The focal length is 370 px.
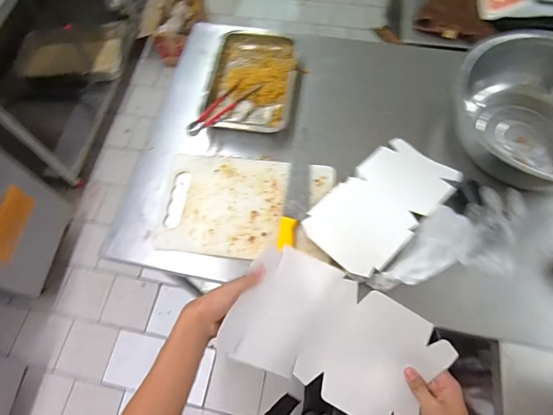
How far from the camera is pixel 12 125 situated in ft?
4.21

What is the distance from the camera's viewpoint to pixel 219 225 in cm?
79.4

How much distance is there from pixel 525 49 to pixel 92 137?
70.98 inches

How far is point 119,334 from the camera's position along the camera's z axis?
158.4 centimetres

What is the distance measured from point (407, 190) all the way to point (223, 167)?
403mm

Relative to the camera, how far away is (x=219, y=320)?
524 mm

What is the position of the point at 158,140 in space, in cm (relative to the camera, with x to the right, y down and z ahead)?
(-28.6, -16.4, 89.6)

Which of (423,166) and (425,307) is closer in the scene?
(425,307)

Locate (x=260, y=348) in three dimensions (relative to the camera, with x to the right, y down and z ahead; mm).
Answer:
(-23, 204, 557)

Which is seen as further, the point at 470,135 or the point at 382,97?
the point at 382,97

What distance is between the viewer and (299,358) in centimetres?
57.0

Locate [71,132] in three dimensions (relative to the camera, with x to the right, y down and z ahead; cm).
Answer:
(-98.6, -36.3, 177.4)

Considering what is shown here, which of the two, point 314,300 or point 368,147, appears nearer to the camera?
point 314,300

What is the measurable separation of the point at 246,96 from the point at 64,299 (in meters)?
1.30

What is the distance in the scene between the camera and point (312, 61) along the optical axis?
940mm

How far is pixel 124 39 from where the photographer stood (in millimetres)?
2099

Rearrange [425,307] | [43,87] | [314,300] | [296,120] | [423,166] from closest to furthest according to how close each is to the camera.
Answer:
[314,300], [425,307], [423,166], [296,120], [43,87]

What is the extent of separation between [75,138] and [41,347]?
926 mm

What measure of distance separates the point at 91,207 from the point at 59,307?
0.49 metres

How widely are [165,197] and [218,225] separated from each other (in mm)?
147

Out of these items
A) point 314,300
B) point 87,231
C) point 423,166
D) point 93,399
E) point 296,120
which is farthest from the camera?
point 87,231

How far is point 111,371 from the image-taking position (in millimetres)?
1546

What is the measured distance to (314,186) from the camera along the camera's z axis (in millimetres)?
824
